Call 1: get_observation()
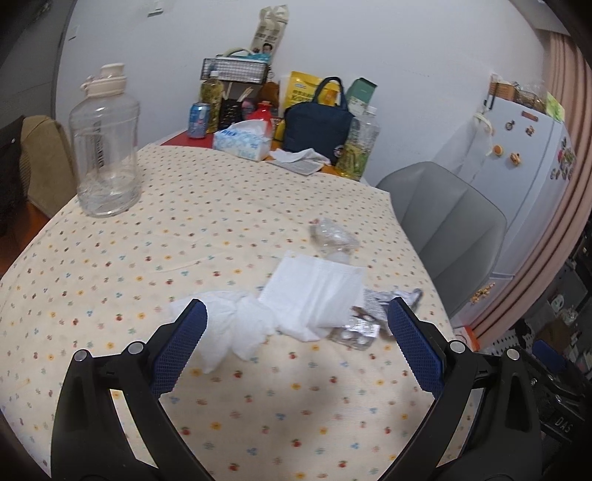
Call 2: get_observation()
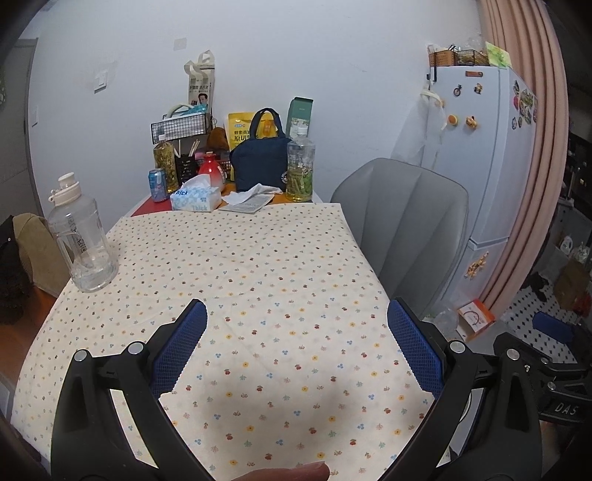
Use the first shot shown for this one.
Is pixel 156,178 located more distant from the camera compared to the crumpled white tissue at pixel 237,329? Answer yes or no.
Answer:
yes
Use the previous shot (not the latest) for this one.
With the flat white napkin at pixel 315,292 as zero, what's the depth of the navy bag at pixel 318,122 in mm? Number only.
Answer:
411
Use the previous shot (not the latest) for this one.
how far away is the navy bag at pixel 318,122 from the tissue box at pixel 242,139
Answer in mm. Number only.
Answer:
252
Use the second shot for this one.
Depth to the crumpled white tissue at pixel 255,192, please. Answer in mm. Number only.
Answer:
734
